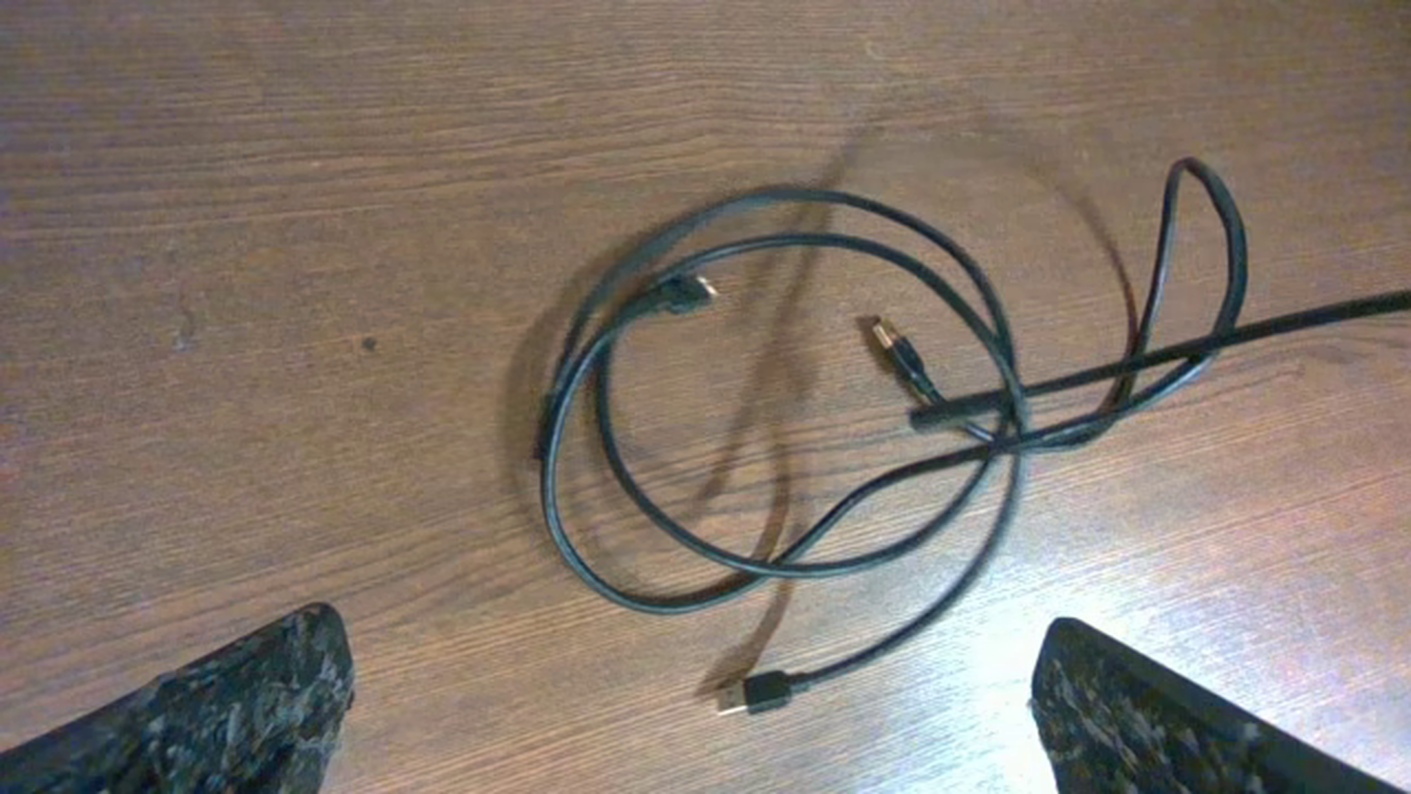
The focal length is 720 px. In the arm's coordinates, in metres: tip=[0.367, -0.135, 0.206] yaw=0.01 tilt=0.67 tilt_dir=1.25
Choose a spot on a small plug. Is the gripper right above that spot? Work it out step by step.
Small plug: pixel (757, 695)
Spot straight below the gripper: (574, 563)
Gap right in the picture ≈ 0.081 m
Gap up in the picture ≈ -0.057 m
Picture right, in the arm's axes = (cos(yaw), sin(yaw)) = (cos(0.01), sin(0.01)) = (1.000, 0.010)
Picture up, in the arm's axes = (-sin(yaw), cos(yaw)) = (-0.010, 1.000)
Move = gap right × picture right + gap up × picture up = 0.081 × (1.000, 0.010) + (-0.057) × (-0.010, 1.000) = (0.082, -0.056) m
Target = tip + move = (0.367, -0.135) + (0.082, -0.056) = (0.449, -0.191) m
Length of the move = √(0.082² + (-0.056)²) = 0.099 m
Lined up (within 0.02 m)? 0.099 ≥ 0.02, so no
